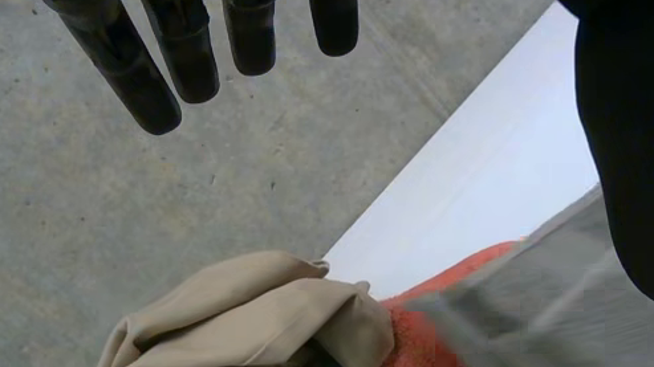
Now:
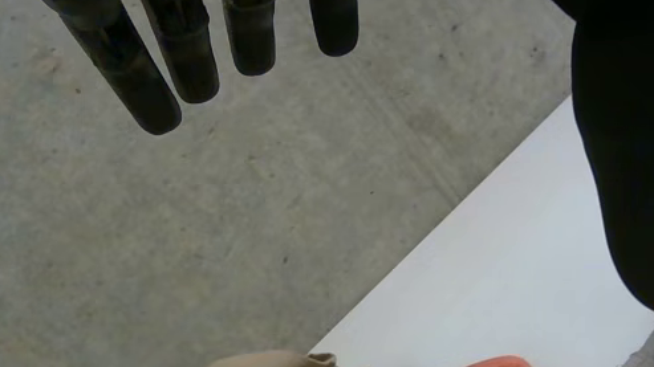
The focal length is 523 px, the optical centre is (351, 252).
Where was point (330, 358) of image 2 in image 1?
[324, 264]
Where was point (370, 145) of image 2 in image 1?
[352, 59]
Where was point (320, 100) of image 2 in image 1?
[296, 12]
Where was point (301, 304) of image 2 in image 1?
[292, 230]
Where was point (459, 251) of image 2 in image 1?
[451, 160]
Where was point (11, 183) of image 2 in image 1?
out of view
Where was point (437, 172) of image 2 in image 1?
[423, 86]
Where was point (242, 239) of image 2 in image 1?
[225, 165]
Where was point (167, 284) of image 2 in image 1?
[152, 216]
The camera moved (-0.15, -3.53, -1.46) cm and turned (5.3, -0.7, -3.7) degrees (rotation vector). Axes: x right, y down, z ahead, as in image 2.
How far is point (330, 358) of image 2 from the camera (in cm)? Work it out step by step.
Match in image 1: (324, 264)
Lens distortion: small
Corrected for the turn = (324, 264) rotated by (-5.3, 0.7, 3.7) degrees = (328, 311)
Disparity in y = 311 - 358 = -47 px
Pixels from centre = 311 - 252 = 59 px
Depth = (focal length * move down - pixels from centre * move ahead) / disparity = (523 * (-3.53) - 59 * (-1.46)) / (-47) = (-1846.19 - (-86.14)) / (-47) = -1760.05 / (-47) = 37.4 cm
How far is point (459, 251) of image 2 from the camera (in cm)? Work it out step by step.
Match in image 1: (451, 160)
Lens distortion: small
Corrected for the turn = (451, 160) rotated by (-5.3, 0.7, 3.7) degrees = (461, 216)
Disparity in y = 216 - 251 = -35 px
Pixels from centre = 216 - 252 = -36 px
Depth = (focal length * move down - pixels from centre * move ahead) / disparity = (523 * (-3.53) - (-36) * (-1.46)) / (-35) = (-1846.19 - 52.56) / (-35) = -1898.75 / (-35) = 54.2 cm
